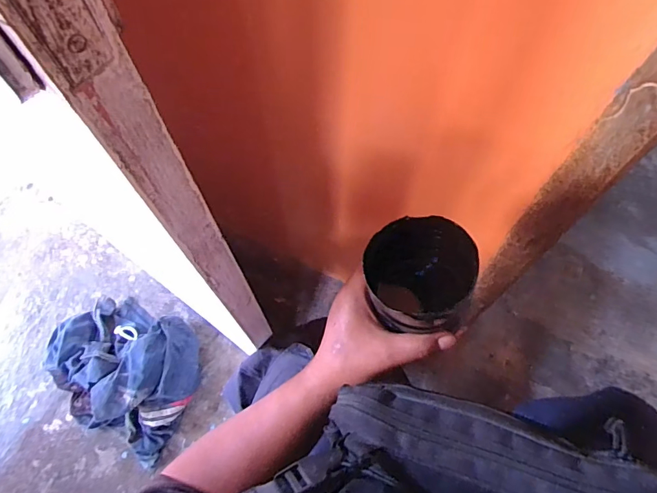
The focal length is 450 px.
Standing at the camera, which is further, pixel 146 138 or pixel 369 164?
pixel 369 164

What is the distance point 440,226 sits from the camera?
1.226ft

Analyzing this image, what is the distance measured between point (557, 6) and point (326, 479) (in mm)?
377

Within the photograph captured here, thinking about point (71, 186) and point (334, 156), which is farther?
point (71, 186)

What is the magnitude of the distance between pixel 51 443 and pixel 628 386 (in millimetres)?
1156

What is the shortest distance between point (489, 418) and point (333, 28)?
1.249ft

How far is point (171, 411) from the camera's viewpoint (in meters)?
0.866

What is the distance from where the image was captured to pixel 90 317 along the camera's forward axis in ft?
3.114

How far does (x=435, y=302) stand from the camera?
1.346 feet

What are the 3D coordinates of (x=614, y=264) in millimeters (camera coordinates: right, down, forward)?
(659, 41, 1031)

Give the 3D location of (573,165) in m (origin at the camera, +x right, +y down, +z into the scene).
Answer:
(0.238, -0.078, 0.435)

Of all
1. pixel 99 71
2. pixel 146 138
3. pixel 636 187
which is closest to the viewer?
pixel 99 71

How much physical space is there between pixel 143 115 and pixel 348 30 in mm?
282

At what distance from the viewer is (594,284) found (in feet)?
3.289

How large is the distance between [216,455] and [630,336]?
91.8 centimetres

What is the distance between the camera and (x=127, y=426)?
866 millimetres

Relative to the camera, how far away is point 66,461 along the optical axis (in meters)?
0.866

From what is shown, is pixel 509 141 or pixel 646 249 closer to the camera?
pixel 509 141

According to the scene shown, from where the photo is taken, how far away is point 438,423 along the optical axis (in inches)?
13.06

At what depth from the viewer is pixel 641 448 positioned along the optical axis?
1.726 feet

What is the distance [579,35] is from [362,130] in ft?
0.849

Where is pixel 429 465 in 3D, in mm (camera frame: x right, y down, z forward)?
(71, 155, 317)

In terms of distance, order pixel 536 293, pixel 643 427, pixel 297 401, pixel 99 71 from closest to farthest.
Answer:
pixel 99 71 < pixel 297 401 < pixel 643 427 < pixel 536 293
